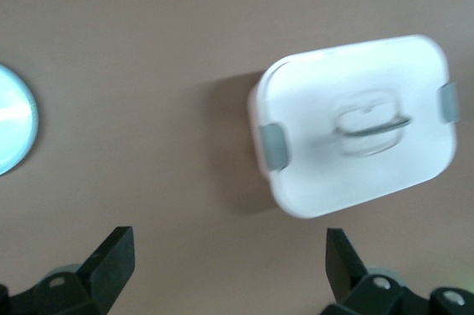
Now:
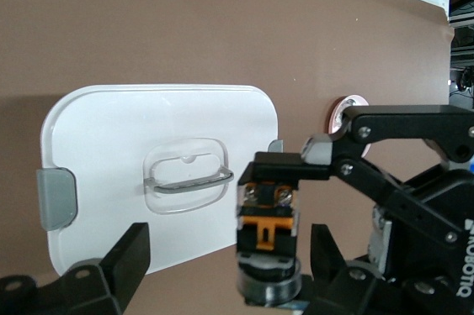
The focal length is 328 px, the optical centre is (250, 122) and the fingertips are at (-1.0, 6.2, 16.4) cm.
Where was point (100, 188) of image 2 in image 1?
[303, 137]
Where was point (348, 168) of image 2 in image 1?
out of view
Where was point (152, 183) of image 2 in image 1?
[340, 132]
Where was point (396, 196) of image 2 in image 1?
out of view
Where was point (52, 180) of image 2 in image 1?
[272, 132]
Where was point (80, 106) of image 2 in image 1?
[282, 73]
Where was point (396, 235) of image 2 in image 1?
out of view
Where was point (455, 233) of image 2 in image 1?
out of view
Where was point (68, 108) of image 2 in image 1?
[274, 76]
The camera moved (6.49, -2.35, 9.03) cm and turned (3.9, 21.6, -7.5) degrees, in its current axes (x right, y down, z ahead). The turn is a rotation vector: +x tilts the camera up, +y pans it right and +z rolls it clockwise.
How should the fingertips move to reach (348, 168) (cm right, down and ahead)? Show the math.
Same point in image 1: out of view, so can't triangulate
Depth ≈ 17.1 cm
Right of the camera = (x − centre x) × depth / focal length = (348 − 250) × 17.1 / 328 = 5.1 cm
Down from the camera = (y − centre y) × depth / focal length = (168 − 122) × 17.1 / 328 = 2.4 cm
From the fingertips = (right, down, depth) − fingertips = (5.1, 2.4, 17.1) − (-1.0, 6.2, 16.4) = (6.1, -3.8, 0.7) cm
Would the fingertips close on that exact spot? no
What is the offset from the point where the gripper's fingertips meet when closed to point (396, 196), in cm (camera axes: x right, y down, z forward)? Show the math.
Same point in image 1: out of view, so can't triangulate
Depth ≈ 16.4 cm
Right of the camera = (x − centre x) × depth / focal length = (396 − 250) × 16.4 / 328 = 7.3 cm
Down from the camera = (y − centre y) × depth / focal length = (196 − 122) × 16.4 / 328 = 3.7 cm
From the fingertips = (right, down, depth) − fingertips = (7.3, 3.7, 16.4) − (-1.0, 6.2, 16.4) = (8.3, -2.5, 0.0) cm
Would the fingertips close on that exact spot? no
